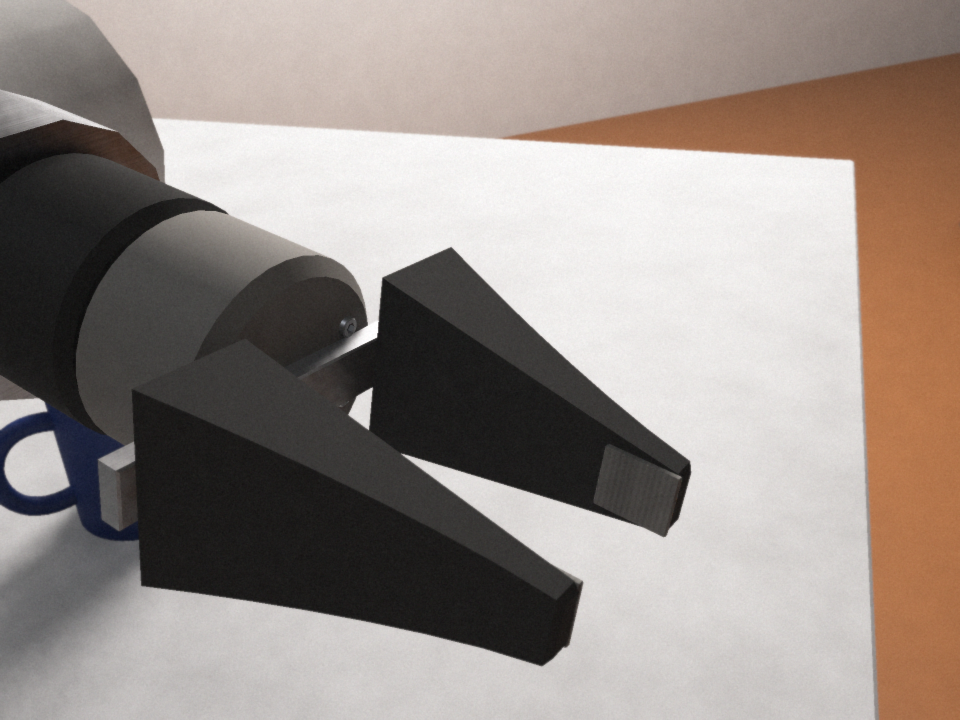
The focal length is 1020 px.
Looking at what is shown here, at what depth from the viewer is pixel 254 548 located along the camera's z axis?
0.19 metres

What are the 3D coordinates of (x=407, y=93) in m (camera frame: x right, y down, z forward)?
(-0.228, -0.840, 3.216)

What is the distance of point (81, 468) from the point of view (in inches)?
19.81

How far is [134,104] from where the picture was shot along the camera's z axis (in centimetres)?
31.0

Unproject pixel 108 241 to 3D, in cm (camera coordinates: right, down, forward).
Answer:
(-8.2, -2.6, 22.6)

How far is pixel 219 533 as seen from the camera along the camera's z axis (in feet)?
0.63

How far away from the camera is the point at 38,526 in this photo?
1.759 feet

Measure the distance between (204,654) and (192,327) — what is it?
289 millimetres

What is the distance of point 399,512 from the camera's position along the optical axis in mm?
176

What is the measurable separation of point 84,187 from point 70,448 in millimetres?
294

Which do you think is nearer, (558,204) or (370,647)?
(370,647)

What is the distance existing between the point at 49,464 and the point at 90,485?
3.66 inches

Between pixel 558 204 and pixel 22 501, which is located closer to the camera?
pixel 22 501

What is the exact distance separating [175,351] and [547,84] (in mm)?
3344

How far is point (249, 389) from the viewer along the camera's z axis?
19.0 cm

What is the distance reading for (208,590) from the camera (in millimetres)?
199

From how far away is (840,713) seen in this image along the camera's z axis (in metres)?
0.41

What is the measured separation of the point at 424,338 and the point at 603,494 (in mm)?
54

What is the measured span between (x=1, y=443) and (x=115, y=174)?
0.29 m

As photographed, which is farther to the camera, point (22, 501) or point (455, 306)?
point (22, 501)

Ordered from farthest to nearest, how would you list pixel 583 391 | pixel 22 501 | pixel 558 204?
pixel 558 204 > pixel 22 501 > pixel 583 391

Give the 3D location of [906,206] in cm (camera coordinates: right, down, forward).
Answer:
(116.9, -42.1, 279.9)

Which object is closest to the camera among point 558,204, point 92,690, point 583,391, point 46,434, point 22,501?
point 583,391
